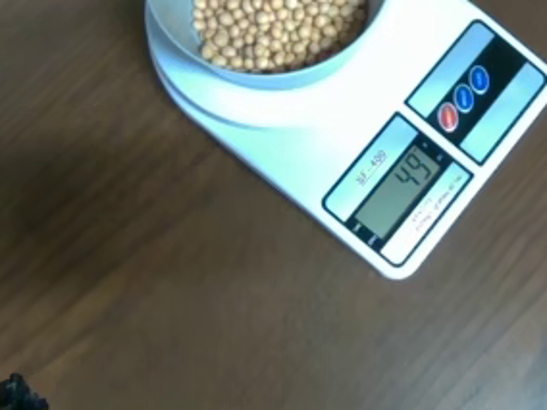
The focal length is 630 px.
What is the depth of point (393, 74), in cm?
34.9
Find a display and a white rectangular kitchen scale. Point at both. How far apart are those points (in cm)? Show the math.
Display: pixel (413, 172), depth ≈ 34.2 cm
White rectangular kitchen scale: pixel (378, 145), depth ≈ 34.1 cm
Difference in the image plane ≈ 2.4 cm
Depth difference = 34.2 − 34.1 = 0.1 cm
Total distance = √(difference in the image plane² + depth difference²) = √(2.4² + 0.1²) = 2.4 cm
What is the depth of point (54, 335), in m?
0.34
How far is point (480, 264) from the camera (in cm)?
34.9
